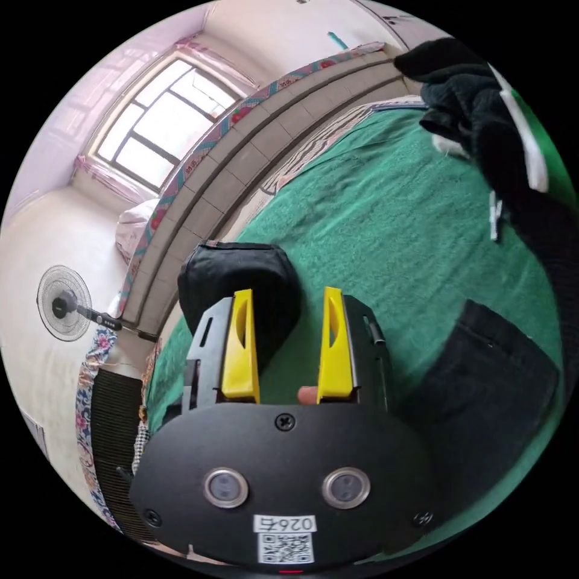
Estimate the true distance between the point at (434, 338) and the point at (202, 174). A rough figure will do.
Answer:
1615 millimeters
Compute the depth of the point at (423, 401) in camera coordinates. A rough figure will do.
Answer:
128 millimeters
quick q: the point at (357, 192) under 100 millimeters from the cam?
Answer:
no
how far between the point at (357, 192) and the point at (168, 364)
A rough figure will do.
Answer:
997 millimeters
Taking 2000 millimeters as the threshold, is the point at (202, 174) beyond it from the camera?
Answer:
no
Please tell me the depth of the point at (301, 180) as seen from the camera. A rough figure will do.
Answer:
436 millimeters
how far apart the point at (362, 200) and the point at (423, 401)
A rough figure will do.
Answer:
342 millimeters
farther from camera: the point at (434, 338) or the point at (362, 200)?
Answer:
the point at (362, 200)
